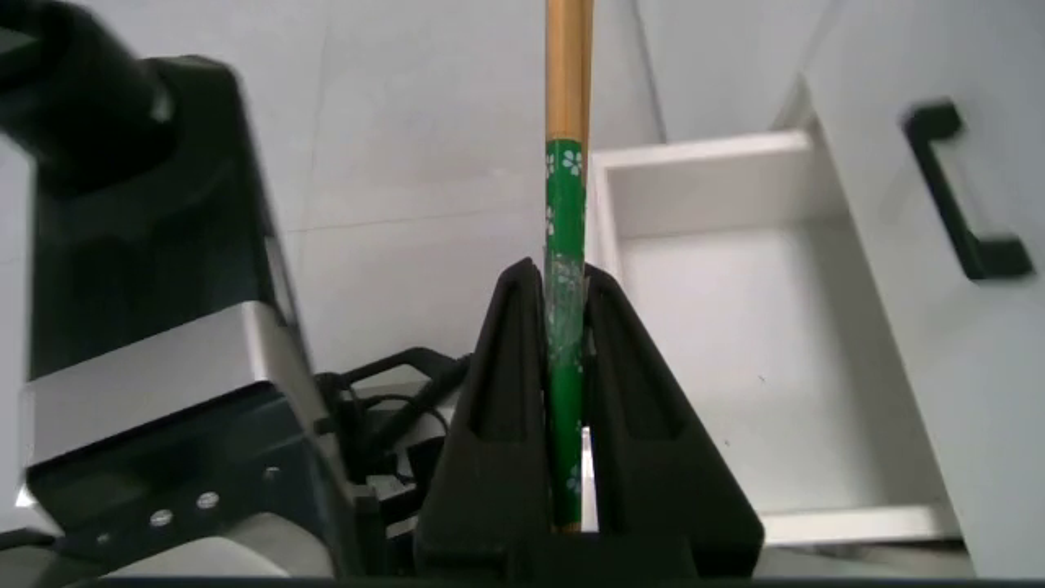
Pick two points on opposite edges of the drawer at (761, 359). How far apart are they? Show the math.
Physical span ≈ 32.0 cm
Edges: (687, 145), (825, 541)
Apparent span = √((825 − 687)² + (541 − 145)²) = 419 px
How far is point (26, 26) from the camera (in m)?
0.219
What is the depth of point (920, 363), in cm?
32.6
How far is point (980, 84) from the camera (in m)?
0.263
